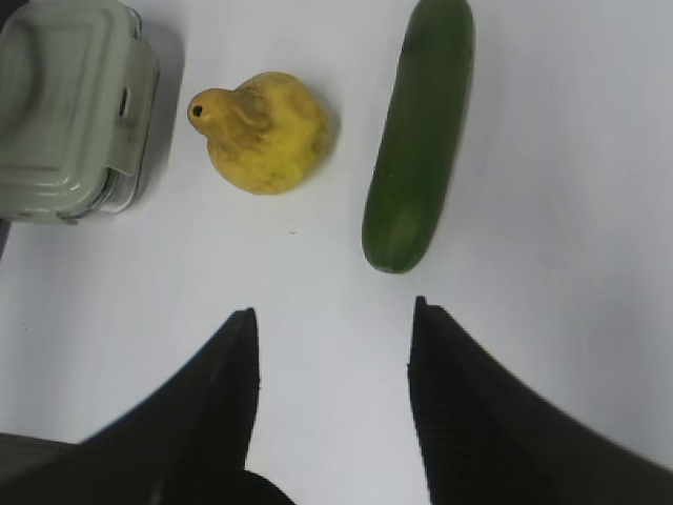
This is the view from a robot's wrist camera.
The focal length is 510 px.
If I flick the lunch box at pixel column 68, row 110 sideways toward whichever left-or-right border of the image is closest, does it go right or left?
A: right B: left
B
In a horizontally flipped copy of this photo, which side would the pear at pixel column 268, row 130 be on compared with the cucumber at pixel column 417, row 130, left or right?
A: right B: left
A
If a hand at the photo's centre retreats from the lunch box at pixel column 68, row 110, does it go right or left?
A: right B: left
A
If this photo were rotated 180 degrees, which side of the cucumber at pixel column 417, row 130 would the pear at pixel column 268, row 130 be on: left or right?
A: right B: left
A
